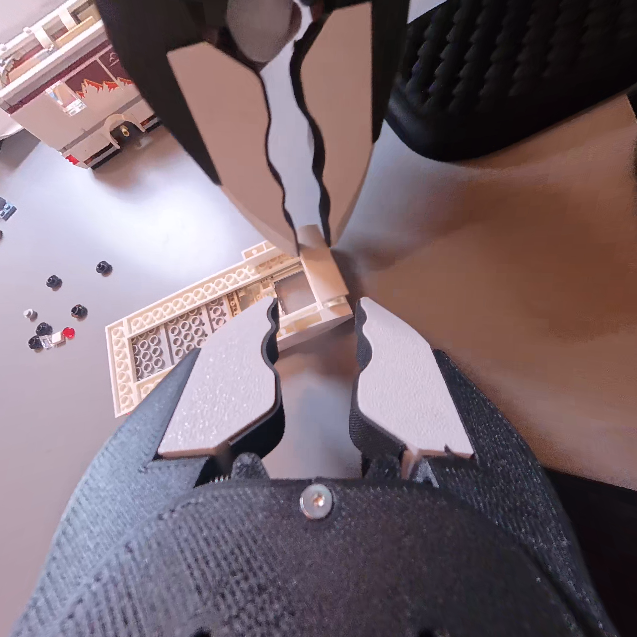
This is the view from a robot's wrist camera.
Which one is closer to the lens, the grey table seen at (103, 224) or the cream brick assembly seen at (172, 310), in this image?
The cream brick assembly.
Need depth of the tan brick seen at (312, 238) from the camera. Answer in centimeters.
16.4cm.
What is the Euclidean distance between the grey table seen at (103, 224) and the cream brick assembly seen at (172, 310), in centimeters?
13.9cm.
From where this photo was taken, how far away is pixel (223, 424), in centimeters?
6.8cm.
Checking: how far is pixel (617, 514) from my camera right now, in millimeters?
106mm.
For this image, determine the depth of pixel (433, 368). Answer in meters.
0.086m.
